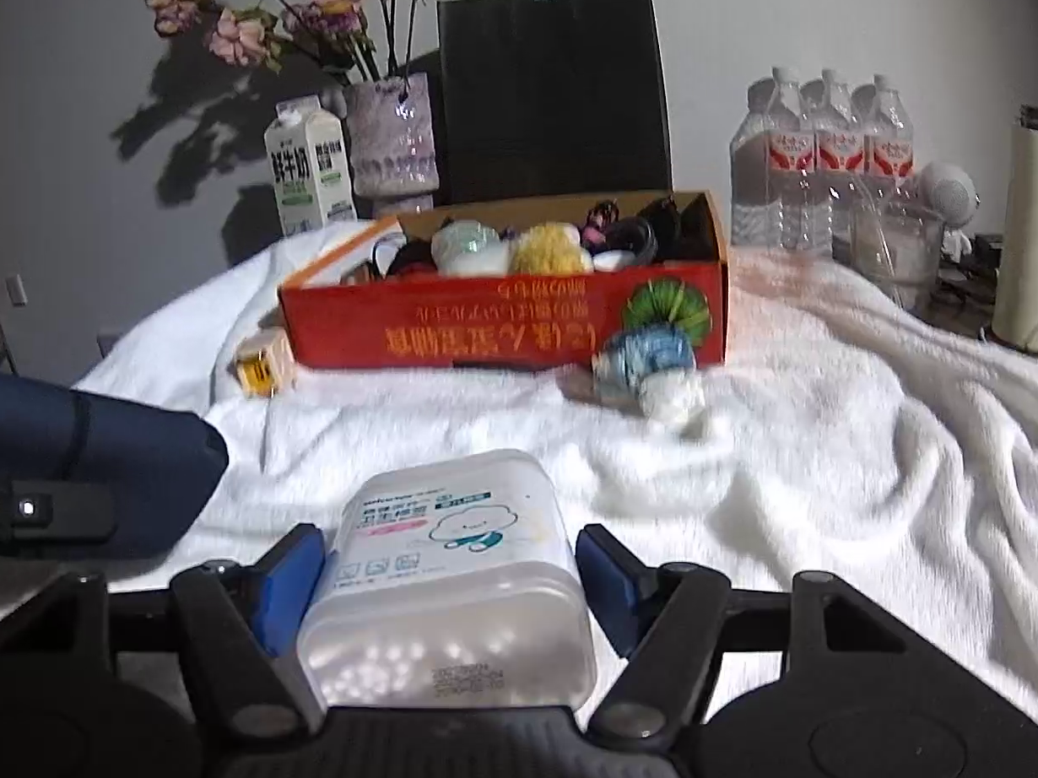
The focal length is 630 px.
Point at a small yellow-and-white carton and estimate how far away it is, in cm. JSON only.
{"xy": [264, 370], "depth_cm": 44.5}
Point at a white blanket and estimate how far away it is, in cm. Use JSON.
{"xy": [829, 455], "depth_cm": 27.6}
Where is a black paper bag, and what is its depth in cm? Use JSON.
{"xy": [551, 92], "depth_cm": 62.3}
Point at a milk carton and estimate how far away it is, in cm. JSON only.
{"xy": [306, 176], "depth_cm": 71.3}
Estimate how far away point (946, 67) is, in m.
0.488
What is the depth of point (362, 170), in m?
0.740
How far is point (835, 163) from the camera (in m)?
0.571
